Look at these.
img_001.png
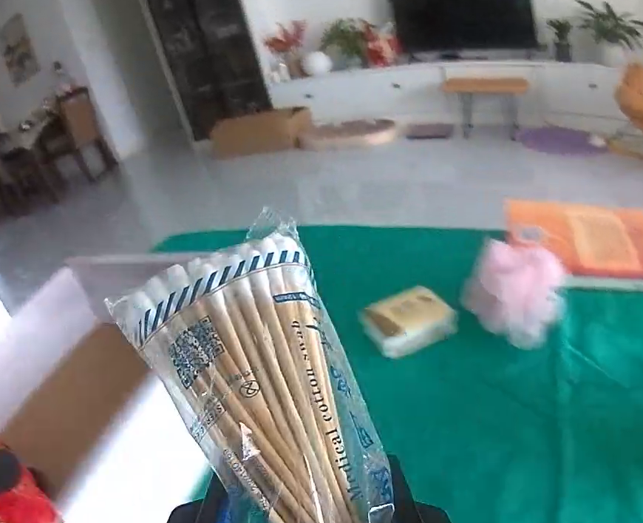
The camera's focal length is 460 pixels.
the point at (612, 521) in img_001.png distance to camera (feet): 0.7
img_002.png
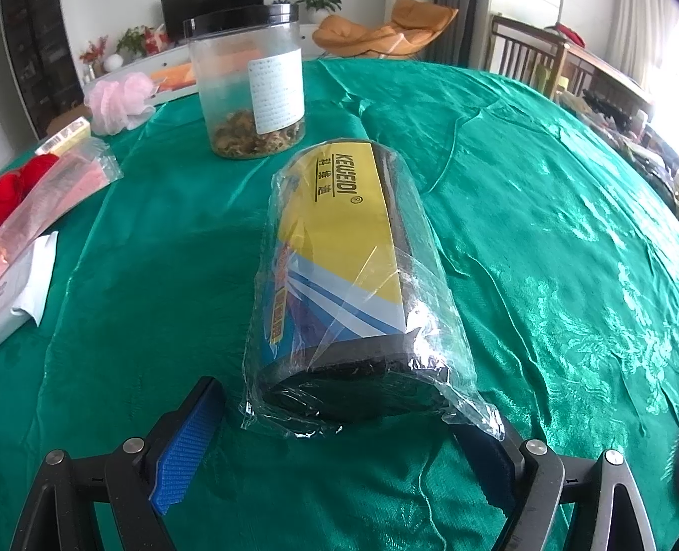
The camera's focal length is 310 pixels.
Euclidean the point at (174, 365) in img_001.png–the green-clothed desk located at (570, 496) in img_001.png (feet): 0.9
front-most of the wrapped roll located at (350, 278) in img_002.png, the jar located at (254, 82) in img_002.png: wrapped roll
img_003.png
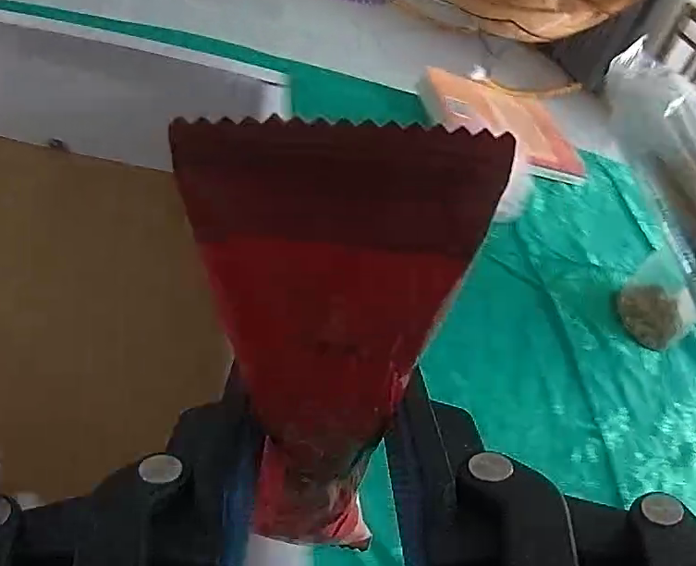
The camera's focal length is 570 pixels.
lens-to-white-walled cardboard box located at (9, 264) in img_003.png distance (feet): 1.0
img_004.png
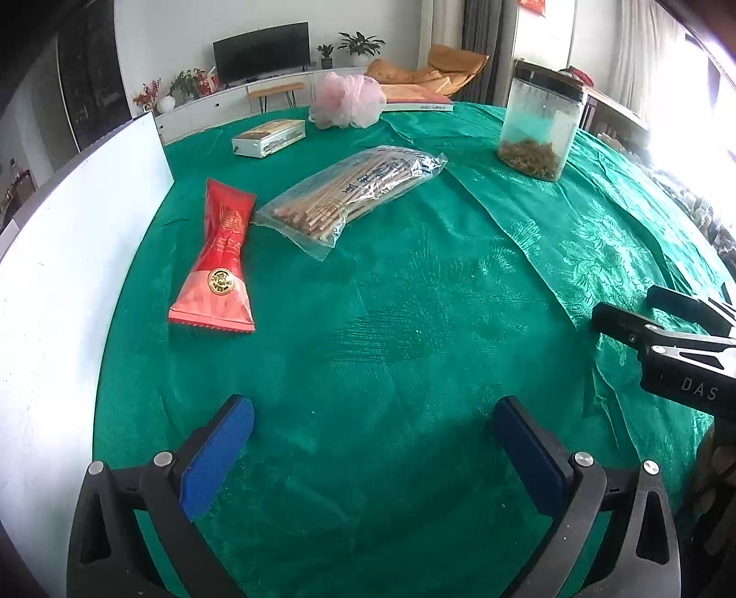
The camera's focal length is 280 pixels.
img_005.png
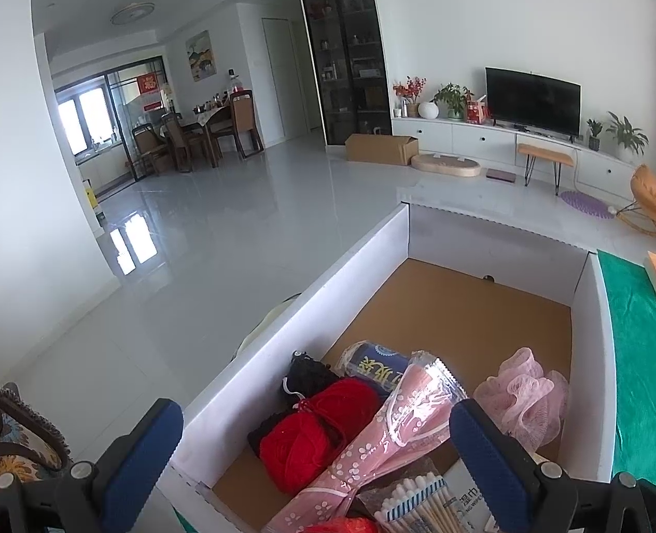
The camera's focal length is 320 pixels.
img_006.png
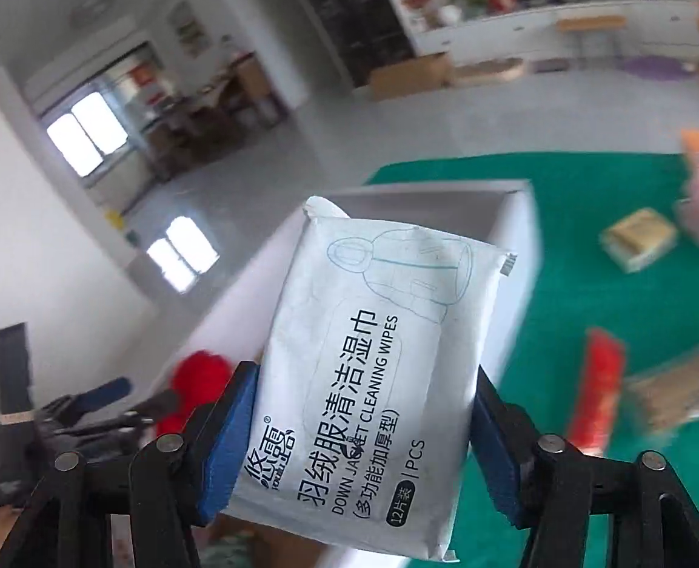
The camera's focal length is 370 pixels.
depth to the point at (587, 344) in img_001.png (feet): 1.2
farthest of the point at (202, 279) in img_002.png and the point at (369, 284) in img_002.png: point at (202, 279) in img_002.png
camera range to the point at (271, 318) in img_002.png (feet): 0.3
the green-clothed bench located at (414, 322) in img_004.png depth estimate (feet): 0.5
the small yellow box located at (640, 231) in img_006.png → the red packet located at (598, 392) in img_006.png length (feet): 0.7
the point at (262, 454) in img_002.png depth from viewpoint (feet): 0.3
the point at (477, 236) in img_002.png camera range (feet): 0.6
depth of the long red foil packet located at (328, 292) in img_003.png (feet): 0.3
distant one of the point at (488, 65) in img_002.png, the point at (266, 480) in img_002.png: point at (488, 65) in img_002.png
